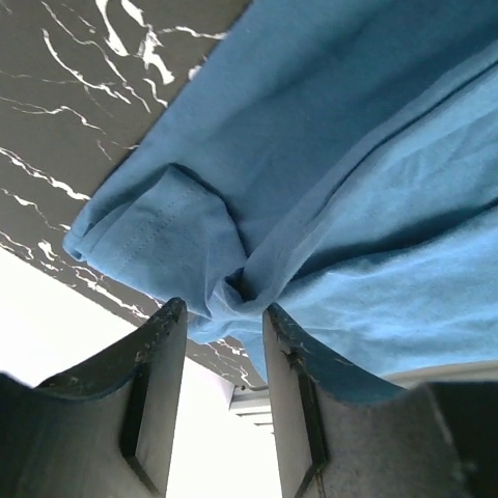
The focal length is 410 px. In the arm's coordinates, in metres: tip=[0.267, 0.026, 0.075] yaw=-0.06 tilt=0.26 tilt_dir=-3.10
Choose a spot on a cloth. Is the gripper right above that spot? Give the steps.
Cloth: pixel (354, 166)
Going straight down, the gripper lands at: (261, 191)
Gap right in the image ≈ 0.036 m
Gap up in the image ≈ 0.030 m
Image right, in the arm's axes = (cos(yaw), sin(yaw)) = (cos(-0.06), sin(-0.06)) = (0.998, -0.060)
Image up, in the arm's axes = (-sin(yaw), cos(yaw)) = (0.060, 0.998)
Move = gap right * image right + gap up * image up = 0.036 * (0.998, -0.060) + 0.030 * (0.060, 0.998) = (0.038, 0.028) m
New position = tip + move = (0.267, 0.026) + (0.038, 0.028) = (0.305, 0.054) m
Distance to move = sqrt(0.038^2 + 0.028^2) = 0.047 m
Lined up (within 0.02 m)? 0.047 >= 0.02, so no
